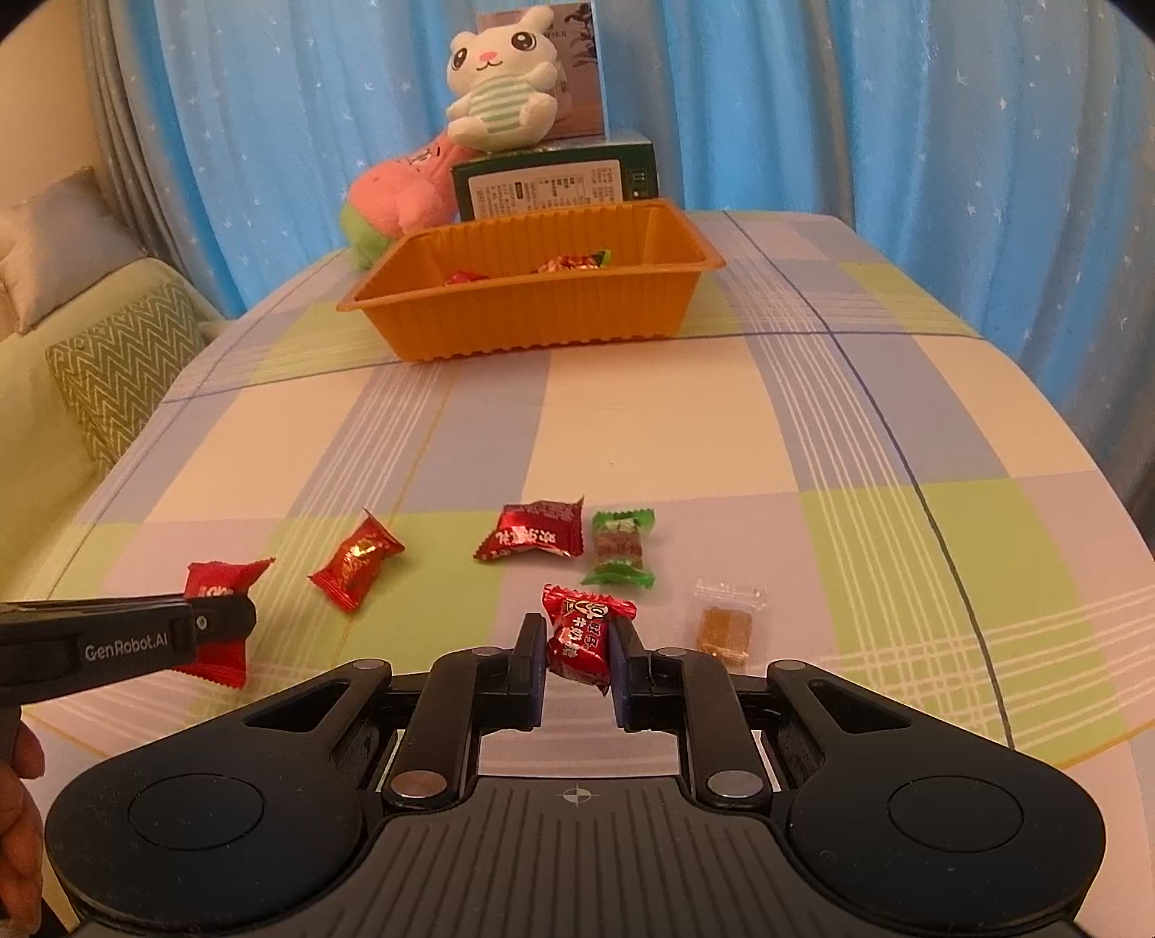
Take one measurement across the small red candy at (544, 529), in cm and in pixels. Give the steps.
Actual size: about 4.2 cm
Edge pixels: (492, 531), (581, 528)
Size in pixels = sqrt((581 - 492)^2 + (531 - 528)^2) = 89 px
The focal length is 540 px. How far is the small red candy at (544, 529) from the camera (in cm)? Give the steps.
Distance = focal length * actual size / size in pixels = 540 * 4.2 / 89 = 25.5 cm
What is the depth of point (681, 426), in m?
0.312
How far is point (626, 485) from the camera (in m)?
0.283
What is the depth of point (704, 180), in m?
0.727
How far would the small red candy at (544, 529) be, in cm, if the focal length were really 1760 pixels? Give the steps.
Distance = focal length * actual size / size in pixels = 1760 * 4.2 / 89 = 83.1 cm
